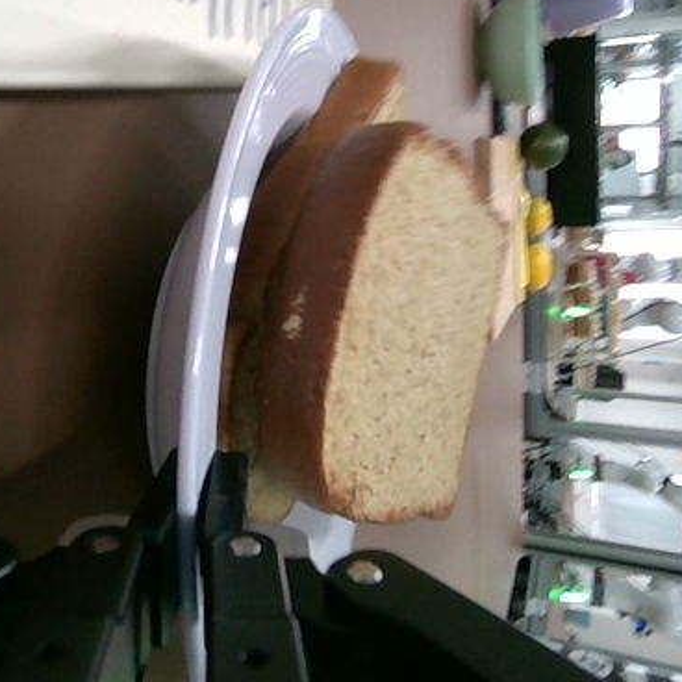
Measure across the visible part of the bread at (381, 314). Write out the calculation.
Actual size ≈ 9.4 cm
Endpoints: (338, 512), (422, 128)
Size in pixels = √((422 − 338)² + (512 − 128)²) = 393 px
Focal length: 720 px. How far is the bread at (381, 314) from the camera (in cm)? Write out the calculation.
Distance from the camera = focal length × actual size / size in pixels = 720 × 9.4 / 393 = 17.2 cm
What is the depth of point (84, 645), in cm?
8.8
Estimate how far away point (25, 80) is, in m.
0.157
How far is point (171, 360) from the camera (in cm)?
16.1
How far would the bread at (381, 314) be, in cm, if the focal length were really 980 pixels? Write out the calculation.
Distance from the camera = focal length × actual size / size in pixels = 980 × 9.4 / 393 = 23.4 cm
